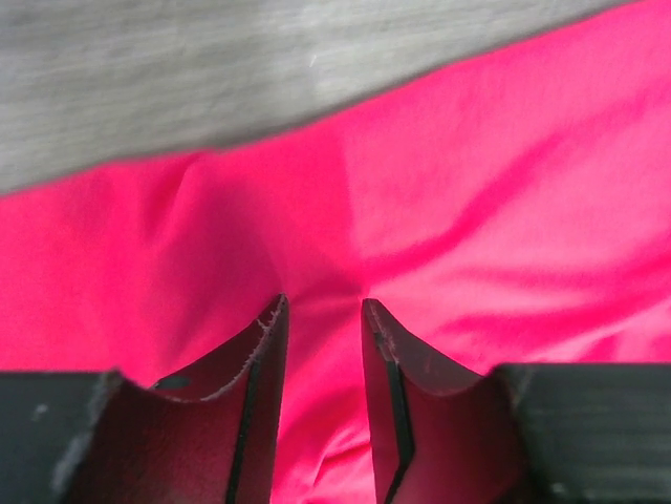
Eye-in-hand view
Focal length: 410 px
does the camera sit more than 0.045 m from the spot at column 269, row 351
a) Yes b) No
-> a) Yes
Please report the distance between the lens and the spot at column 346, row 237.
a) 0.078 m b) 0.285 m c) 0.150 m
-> c) 0.150 m
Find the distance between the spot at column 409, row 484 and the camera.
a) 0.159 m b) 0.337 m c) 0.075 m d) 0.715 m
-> c) 0.075 m
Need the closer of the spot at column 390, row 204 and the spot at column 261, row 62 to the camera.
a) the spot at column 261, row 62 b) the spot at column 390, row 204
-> a) the spot at column 261, row 62
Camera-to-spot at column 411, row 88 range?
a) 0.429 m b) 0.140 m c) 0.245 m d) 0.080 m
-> b) 0.140 m
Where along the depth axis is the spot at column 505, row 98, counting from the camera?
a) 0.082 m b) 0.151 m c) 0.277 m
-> b) 0.151 m
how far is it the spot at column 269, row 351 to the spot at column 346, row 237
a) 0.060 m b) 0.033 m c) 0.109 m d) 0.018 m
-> a) 0.060 m
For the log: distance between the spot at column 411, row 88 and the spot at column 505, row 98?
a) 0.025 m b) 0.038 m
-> b) 0.038 m
